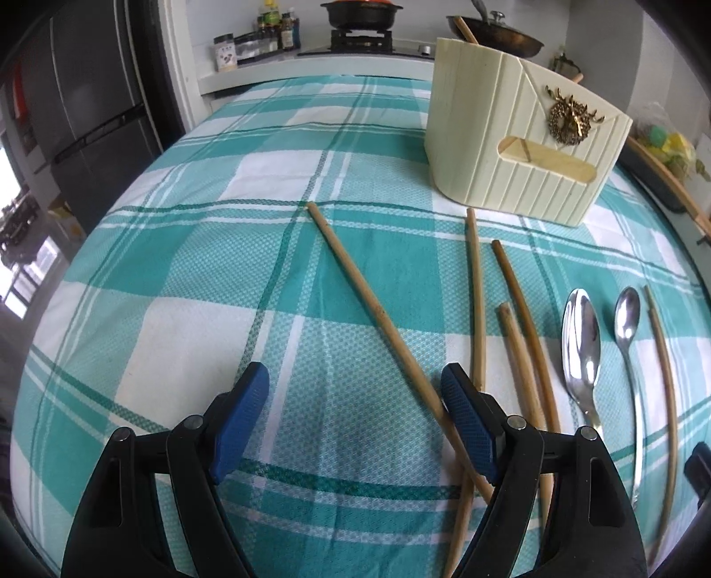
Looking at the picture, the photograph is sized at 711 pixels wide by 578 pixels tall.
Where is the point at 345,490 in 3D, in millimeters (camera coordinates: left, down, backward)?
(3, 80, -91)

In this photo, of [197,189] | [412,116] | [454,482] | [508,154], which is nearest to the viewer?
[454,482]

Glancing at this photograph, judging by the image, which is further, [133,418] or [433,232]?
[433,232]

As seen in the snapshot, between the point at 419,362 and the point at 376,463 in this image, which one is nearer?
the point at 376,463

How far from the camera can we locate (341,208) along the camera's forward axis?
7.41 inches

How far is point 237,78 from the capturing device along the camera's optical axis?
18.48 inches

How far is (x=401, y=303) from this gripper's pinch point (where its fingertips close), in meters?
0.041

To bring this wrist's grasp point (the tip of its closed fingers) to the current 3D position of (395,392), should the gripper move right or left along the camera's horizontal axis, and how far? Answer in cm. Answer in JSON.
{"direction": "right", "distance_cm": 1.9}

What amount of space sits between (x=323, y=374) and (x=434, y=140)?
21.0 centimetres

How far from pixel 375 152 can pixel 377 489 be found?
26.2 cm

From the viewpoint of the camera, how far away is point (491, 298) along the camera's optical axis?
0.145 metres

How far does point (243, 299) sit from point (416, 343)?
9.5 cm

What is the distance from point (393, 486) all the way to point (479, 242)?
0.508 ft

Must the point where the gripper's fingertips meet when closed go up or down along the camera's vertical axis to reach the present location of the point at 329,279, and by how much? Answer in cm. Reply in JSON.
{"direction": "up", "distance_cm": 4.3}

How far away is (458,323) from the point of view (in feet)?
0.446

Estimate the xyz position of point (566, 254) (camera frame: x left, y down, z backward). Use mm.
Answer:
(-169, -32, -167)

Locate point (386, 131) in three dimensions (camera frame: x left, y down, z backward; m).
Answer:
(-0.038, -0.187, -0.275)

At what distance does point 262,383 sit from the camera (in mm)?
108

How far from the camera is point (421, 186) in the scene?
207 mm

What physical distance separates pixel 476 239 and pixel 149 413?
0.222 metres

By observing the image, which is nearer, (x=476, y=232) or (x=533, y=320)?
(x=533, y=320)

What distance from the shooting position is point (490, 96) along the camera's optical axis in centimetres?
12.0

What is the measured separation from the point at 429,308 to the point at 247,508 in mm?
132

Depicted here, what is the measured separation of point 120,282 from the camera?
0.500 feet

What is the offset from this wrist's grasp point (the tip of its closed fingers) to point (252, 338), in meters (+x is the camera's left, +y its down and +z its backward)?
(0.051, -0.013, -0.001)

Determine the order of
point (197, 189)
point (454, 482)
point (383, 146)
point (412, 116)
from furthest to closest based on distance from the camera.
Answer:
point (412, 116) → point (383, 146) → point (197, 189) → point (454, 482)

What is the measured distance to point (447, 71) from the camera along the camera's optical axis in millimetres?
144
